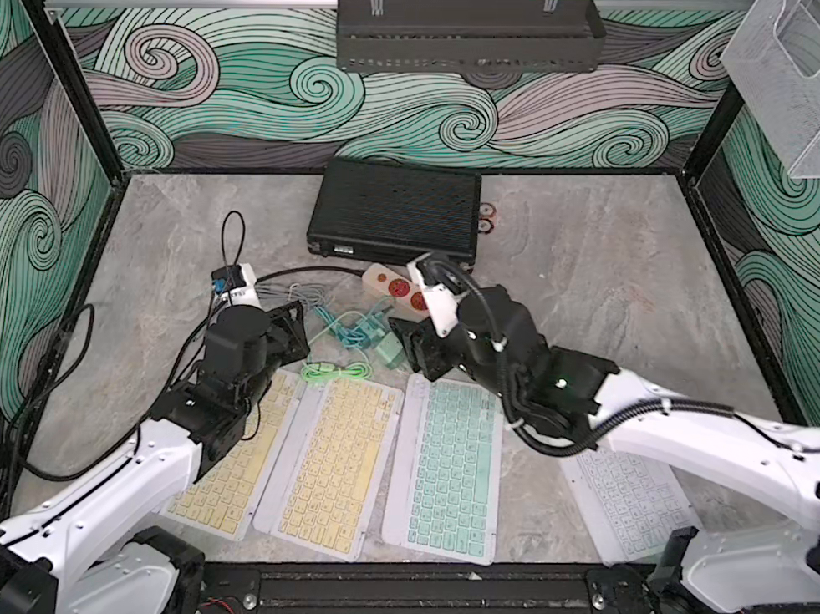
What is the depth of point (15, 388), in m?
0.945
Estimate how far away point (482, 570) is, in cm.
77.8
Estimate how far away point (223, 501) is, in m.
0.829
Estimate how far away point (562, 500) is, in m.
0.830
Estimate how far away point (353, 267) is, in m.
1.085
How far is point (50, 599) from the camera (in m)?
0.411
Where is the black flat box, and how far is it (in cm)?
(433, 206), 113.2 cm
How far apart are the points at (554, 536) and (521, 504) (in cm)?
5.6
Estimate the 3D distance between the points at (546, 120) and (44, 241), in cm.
94.1
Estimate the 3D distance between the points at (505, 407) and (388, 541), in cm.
33.6
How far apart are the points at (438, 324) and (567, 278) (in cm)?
46.5
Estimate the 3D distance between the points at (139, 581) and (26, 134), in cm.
70.9
